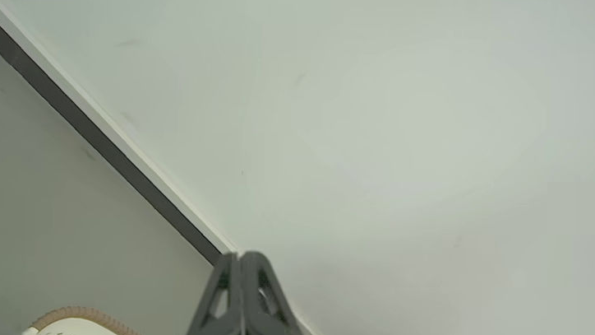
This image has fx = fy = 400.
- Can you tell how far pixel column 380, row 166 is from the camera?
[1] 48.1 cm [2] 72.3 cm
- 2
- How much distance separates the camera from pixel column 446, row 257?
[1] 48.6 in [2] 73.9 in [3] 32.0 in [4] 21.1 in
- 3
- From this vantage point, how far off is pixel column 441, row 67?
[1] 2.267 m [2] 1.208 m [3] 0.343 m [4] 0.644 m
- 4
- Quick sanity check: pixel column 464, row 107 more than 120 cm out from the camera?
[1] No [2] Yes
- 1
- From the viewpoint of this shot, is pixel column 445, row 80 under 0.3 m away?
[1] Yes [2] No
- 2
